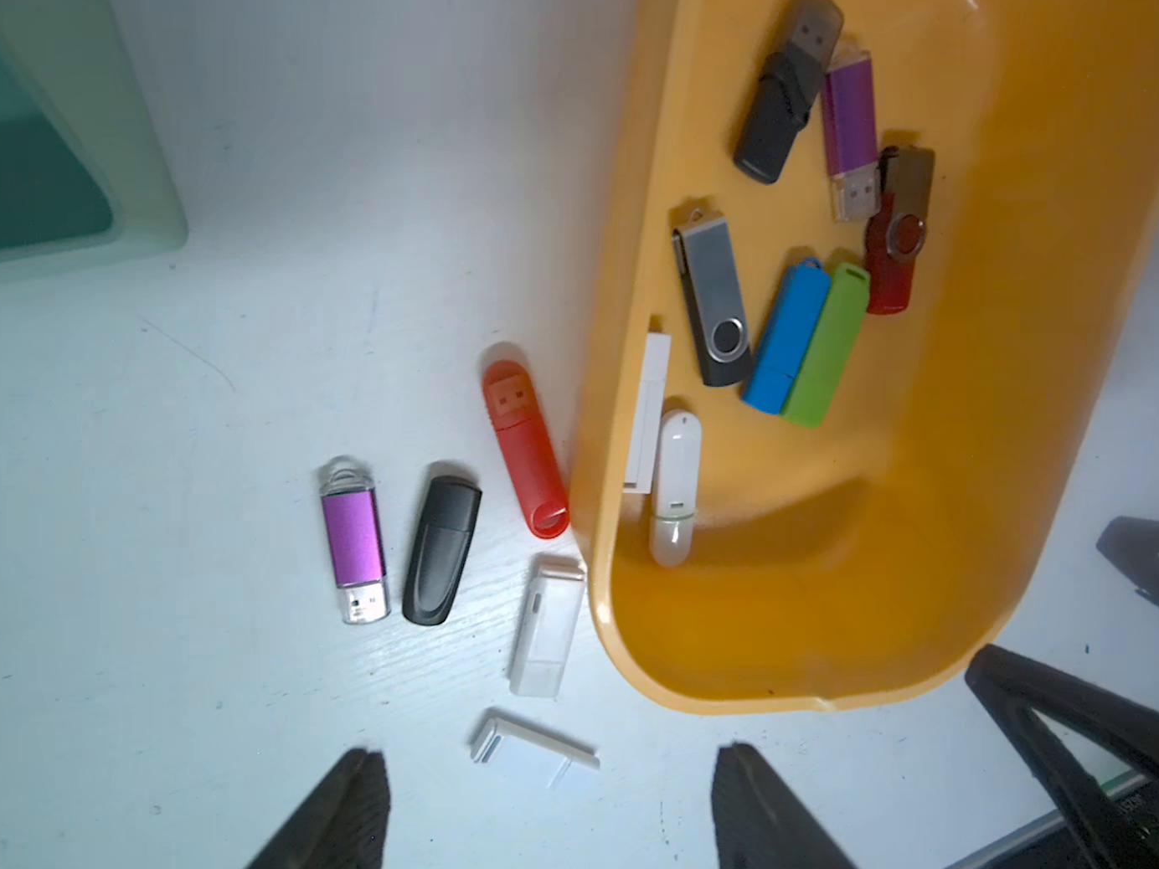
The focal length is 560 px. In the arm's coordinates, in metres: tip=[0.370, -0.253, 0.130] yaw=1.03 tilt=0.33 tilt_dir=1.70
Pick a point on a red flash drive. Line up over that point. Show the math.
Red flash drive: pixel (525, 440)
Going straight down, the gripper lands at: (475, 522)
Error right in the image ~ 0.018 m
Error up in the image ~ 0.027 m
Image right, in the arm's axes = (cos(yaw), sin(yaw)) = (cos(1.03), sin(1.03)) = (0.515, 0.857)
Image up, in the arm's axes = (-sin(yaw), cos(yaw)) = (-0.857, 0.515)
Move = error right * image right + error up * image up = 0.018 * (0.515, 0.857) + 0.027 * (-0.857, 0.515) = (-0.014, 0.029) m
Goal = tip + move = (0.370, -0.253) + (-0.014, 0.029) = (0.356, -0.224) m
Length of the move = sqrt((-0.014)**2 + 0.029**2) = 0.032 m
Lined up to begin with (within 0.02 m)? 0.032 >= 0.02, so no
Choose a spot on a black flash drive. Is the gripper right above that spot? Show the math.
Black flash drive: pixel (441, 549)
Going straight down, the gripper lands at: (475, 522)
Error right in the image ~ -0.012 m
Error up in the image ~ -0.009 m
Image right, in the arm's axes = (cos(yaw), sin(yaw)) = (cos(1.03), sin(1.03)) = (0.515, 0.857)
Image up, in the arm's axes = (-sin(yaw), cos(yaw)) = (-0.857, 0.515)
Move = error right * image right + error up * image up = -0.012 * (0.515, 0.857) + (-0.009) * (-0.857, 0.515) = (0.002, -0.015) m
Goal = tip + move = (0.370, -0.253) + (0.002, -0.015) = (0.372, -0.268) m
Length of the move = sqrt(0.002**2 + (-0.015)**2) = 0.015 m
Lined up (within 0.02 m)? 0.015 < 0.02, so yes
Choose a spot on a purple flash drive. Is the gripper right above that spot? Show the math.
Purple flash drive: pixel (353, 553)
Going straight down, the gripper lands at: (475, 522)
Error right in the image ~ -0.042 m
Error up in the image ~ -0.006 m
Image right, in the arm's axes = (cos(yaw), sin(yaw)) = (cos(1.03), sin(1.03)) = (0.515, 0.857)
Image up, in the arm's axes = (-sin(yaw), cos(yaw)) = (-0.857, 0.515)
Move = error right * image right + error up * image up = -0.042 * (0.515, 0.857) + (-0.006) * (-0.857, 0.515) = (-0.016, -0.039) m
Goal = tip + move = (0.370, -0.253) + (-0.016, -0.039) = (0.354, -0.292) m
Length of the move = sqrt((-0.016)**2 + (-0.039)**2) = 0.042 m
Lined up (within 0.02 m)? 0.042 >= 0.02, so no
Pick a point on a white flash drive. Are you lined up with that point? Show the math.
White flash drive: pixel (546, 626)
Going straight down, the gripper lands at: (475, 522)
Error right in the image ~ 0.025 m
Error up in the image ~ -0.044 m
Image right, in the arm's axes = (cos(yaw), sin(yaw)) = (cos(1.03), sin(1.03)) = (0.515, 0.857)
Image up, in the arm's axes = (-sin(yaw), cos(yaw)) = (-0.857, 0.515)
Move = error right * image right + error up * image up = 0.025 * (0.515, 0.857) + (-0.044) * (-0.857, 0.515) = (0.051, -0.001) m
Goal = tip + move = (0.370, -0.253) + (0.051, -0.001) = (0.421, -0.254) m
Length of the move = sqrt(0.051**2 + (-0.001)**2) = 0.051 m
Lined up (within 0.02 m)? 0.051 >= 0.02, so no
